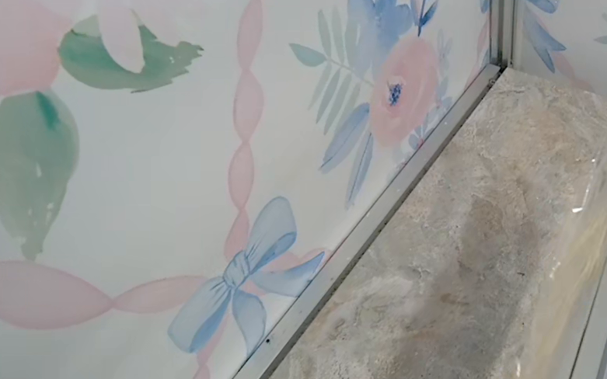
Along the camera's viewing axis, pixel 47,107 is 342 mm out.
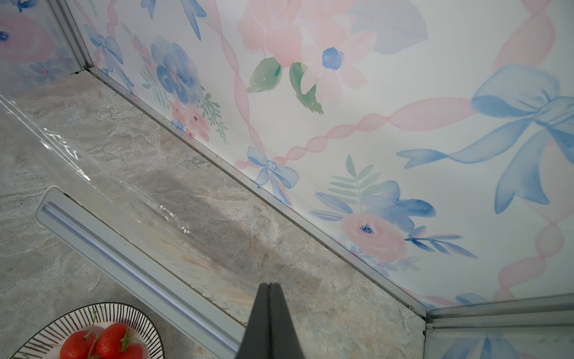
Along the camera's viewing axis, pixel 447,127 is 266 mm out.
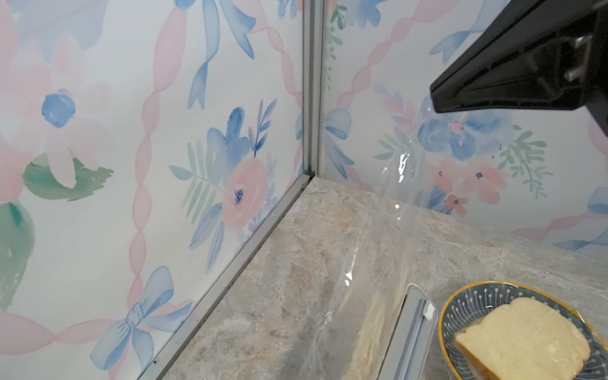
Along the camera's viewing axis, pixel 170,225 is 477 mm out.
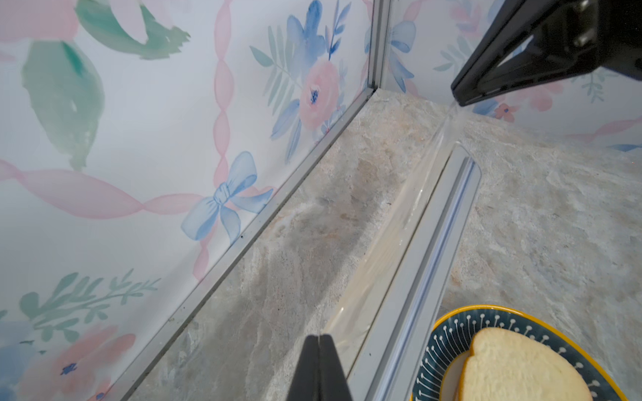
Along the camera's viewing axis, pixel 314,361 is 77 mm out.
